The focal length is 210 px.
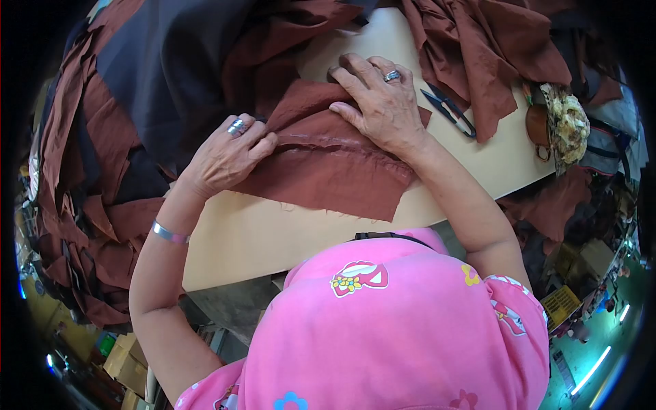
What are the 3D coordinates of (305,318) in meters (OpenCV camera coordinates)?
(-0.028, 0.095, 0.175)

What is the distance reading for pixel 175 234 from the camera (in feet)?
0.633

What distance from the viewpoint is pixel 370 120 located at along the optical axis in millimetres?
205

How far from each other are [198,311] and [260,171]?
2.315 m

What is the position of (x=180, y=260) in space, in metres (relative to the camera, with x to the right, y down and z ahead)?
(-0.192, 0.056, 0.203)

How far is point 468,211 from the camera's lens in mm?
219

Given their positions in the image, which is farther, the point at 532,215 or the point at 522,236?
the point at 522,236

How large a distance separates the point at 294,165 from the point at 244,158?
0.228 feet

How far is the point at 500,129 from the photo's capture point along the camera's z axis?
0.231m

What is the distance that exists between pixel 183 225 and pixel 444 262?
11.70 inches

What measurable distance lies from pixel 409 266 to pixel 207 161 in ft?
0.791

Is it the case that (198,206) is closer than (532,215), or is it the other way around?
(198,206)

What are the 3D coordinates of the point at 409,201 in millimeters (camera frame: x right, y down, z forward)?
(105, -19, 287)

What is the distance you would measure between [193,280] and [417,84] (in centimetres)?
52.6

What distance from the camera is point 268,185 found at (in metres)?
0.268

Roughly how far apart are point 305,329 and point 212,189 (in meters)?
0.184

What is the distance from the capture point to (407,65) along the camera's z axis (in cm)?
19.9

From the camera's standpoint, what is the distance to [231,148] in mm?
189

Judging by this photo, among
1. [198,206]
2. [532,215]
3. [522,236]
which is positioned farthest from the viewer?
[522,236]

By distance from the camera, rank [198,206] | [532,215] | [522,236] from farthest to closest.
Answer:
[522,236] > [532,215] > [198,206]

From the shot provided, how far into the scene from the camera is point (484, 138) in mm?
224

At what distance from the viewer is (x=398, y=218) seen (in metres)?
0.299
